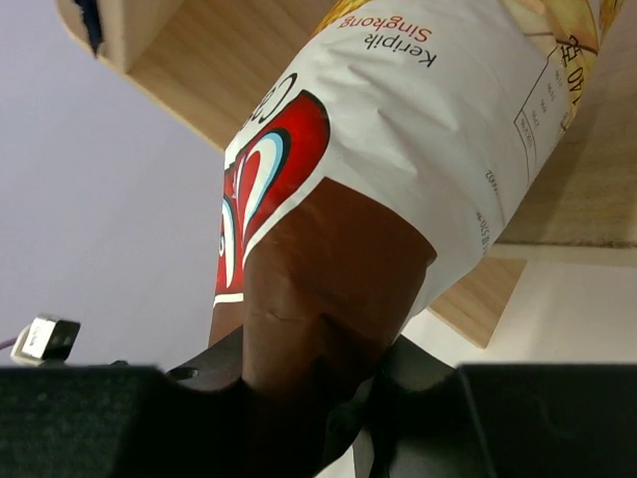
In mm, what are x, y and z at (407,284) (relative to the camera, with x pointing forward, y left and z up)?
(94, -21, -10)

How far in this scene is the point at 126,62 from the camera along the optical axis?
27.1cm

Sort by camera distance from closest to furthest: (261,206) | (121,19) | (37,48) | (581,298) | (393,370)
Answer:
(393,370), (261,206), (121,19), (581,298), (37,48)

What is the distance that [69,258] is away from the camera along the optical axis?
25.13 inches

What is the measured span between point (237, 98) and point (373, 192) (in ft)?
0.824

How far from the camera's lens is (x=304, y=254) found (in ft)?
0.289

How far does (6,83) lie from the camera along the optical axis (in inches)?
23.75

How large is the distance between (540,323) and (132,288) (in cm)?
60.1

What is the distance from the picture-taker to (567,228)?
0.575ft

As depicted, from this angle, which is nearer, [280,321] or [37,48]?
[280,321]

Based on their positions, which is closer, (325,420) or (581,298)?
(325,420)

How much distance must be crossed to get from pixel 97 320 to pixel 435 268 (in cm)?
68.8

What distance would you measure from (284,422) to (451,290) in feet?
1.203

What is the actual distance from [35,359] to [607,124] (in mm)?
475

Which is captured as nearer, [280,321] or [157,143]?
[280,321]

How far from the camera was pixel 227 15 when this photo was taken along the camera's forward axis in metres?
0.304

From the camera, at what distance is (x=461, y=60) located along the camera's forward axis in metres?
0.111

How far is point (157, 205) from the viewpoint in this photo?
0.697 meters

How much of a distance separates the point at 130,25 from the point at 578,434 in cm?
28.2

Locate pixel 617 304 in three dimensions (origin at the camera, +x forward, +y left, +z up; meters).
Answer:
(0.353, -0.264, -0.058)

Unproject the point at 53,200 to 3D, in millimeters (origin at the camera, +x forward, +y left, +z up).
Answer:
(630, 413, 61)

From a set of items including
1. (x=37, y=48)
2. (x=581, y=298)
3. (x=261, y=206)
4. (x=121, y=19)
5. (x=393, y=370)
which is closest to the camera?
(x=393, y=370)

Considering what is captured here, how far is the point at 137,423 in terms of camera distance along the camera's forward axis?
0.031 m
